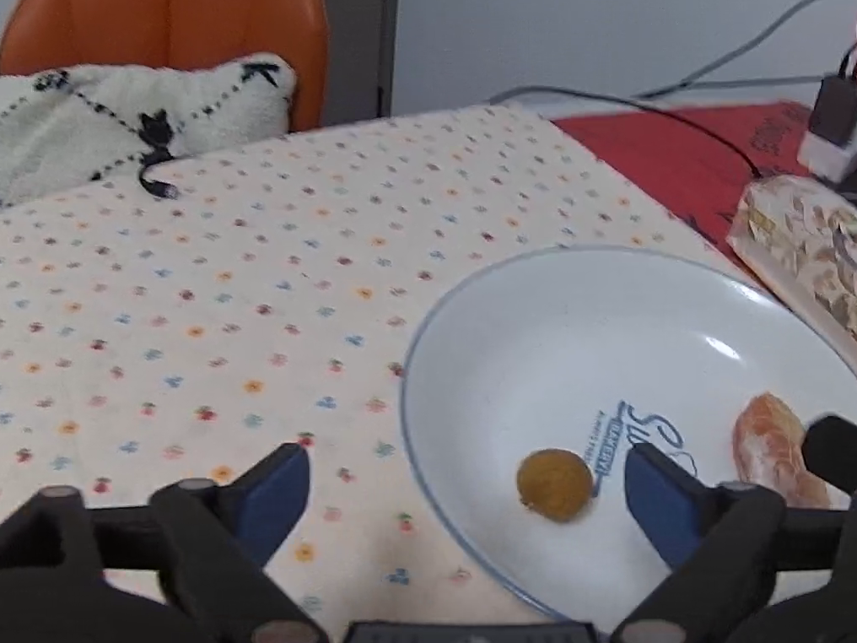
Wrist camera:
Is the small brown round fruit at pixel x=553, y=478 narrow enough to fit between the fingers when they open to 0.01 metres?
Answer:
no
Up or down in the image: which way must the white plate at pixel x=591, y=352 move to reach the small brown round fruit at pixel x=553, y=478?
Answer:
down
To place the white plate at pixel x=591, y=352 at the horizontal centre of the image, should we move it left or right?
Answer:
left
